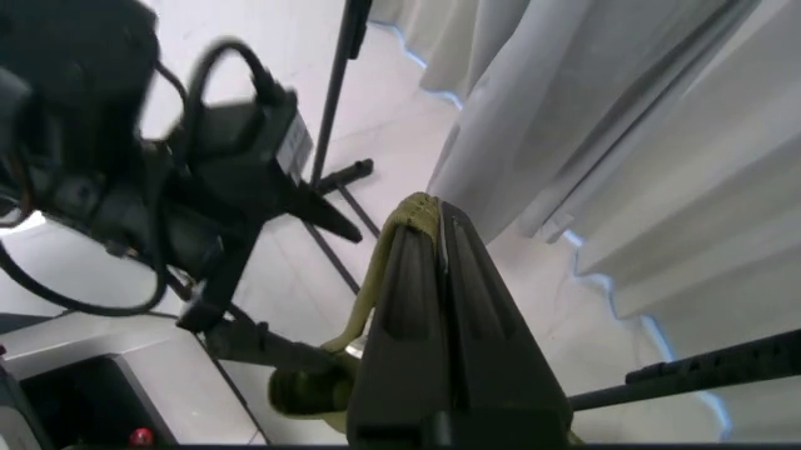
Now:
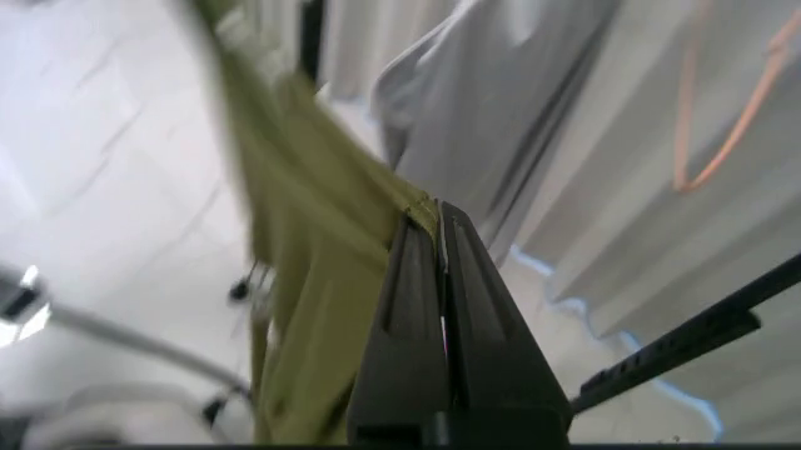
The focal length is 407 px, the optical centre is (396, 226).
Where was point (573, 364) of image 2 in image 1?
[589, 342]
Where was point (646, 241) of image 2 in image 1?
[701, 226]
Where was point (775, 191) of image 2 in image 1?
out of view
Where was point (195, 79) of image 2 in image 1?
out of view
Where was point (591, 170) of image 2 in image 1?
[655, 139]
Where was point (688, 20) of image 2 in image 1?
out of view
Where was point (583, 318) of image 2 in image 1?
[607, 295]
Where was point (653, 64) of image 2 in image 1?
[771, 19]
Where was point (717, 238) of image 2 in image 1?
[789, 234]
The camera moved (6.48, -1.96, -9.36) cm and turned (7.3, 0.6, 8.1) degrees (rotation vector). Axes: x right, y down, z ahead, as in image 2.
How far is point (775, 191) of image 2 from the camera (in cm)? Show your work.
Same point in image 1: out of view, so can't triangulate
Estimated depth ≈ 84.0 cm
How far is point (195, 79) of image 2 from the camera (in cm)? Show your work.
Same point in image 1: out of view, so can't triangulate
Estimated depth ≈ 162.4 cm
